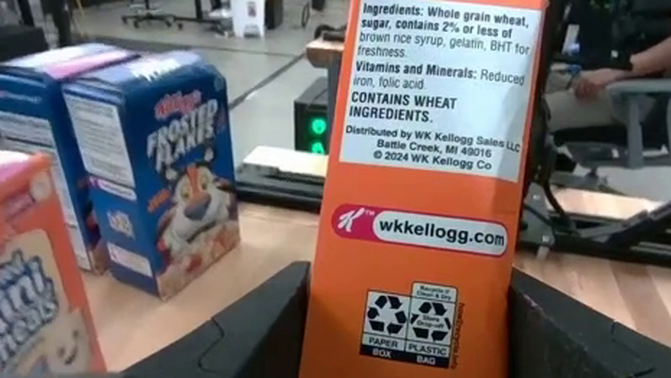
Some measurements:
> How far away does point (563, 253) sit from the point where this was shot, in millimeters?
572 mm
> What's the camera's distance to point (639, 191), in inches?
92.0 in
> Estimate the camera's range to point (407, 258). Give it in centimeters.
8.8 cm
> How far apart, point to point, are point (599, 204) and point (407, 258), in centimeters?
69.5 cm
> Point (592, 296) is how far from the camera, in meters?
0.501 m
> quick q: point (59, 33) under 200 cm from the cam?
no
